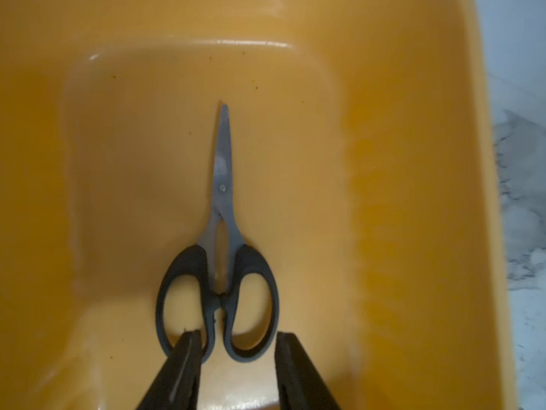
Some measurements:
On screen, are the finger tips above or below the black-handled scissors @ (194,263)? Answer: below
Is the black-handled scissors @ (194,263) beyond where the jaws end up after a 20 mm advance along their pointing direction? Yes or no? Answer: yes
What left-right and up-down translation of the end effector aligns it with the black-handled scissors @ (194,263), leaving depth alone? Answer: 20 mm to the left / 5 mm up
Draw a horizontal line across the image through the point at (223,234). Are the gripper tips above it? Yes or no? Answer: no
